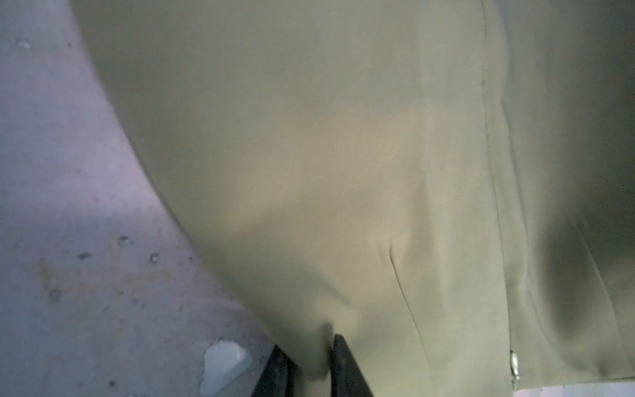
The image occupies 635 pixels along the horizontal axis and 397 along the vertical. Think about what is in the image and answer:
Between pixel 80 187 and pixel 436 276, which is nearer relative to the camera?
pixel 80 187

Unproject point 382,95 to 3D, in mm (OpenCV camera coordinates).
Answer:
(34, -53, 105)

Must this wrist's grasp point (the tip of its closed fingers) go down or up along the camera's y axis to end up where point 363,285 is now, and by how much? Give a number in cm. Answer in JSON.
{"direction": "up", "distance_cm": 1.9}

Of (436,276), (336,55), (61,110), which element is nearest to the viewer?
(61,110)

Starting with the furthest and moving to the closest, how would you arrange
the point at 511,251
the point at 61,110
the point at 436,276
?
the point at 511,251 > the point at 436,276 > the point at 61,110

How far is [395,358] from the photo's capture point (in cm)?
11.5

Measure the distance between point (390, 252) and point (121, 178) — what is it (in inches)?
4.46

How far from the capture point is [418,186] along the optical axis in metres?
0.11

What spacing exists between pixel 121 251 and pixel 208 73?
0.215ft

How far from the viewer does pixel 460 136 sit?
0.13 meters

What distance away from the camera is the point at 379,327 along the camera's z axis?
4.34 inches

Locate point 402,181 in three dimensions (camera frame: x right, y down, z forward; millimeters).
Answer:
(46, -15, 111)

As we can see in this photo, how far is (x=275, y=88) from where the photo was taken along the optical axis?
87 millimetres

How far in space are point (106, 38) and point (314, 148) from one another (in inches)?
2.99

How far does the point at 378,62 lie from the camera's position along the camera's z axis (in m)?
0.10

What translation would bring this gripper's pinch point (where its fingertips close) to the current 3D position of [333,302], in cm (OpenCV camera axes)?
(1.1, -1.4, 0.6)

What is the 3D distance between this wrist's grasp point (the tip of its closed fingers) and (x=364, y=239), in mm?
49

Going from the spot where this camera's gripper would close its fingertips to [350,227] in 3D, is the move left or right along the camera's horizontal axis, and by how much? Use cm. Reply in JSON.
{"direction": "right", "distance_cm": 1.9}

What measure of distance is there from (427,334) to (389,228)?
2.41 inches

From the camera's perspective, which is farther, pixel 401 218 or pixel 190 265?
pixel 401 218

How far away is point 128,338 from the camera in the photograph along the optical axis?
0.250 ft

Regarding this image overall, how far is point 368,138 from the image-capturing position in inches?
4.06

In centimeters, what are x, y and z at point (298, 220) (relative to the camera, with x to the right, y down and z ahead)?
(-0.5, 0.3, 9.2)

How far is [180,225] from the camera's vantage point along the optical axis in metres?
0.08

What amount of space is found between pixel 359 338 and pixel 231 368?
58 mm

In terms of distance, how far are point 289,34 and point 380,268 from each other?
103 mm
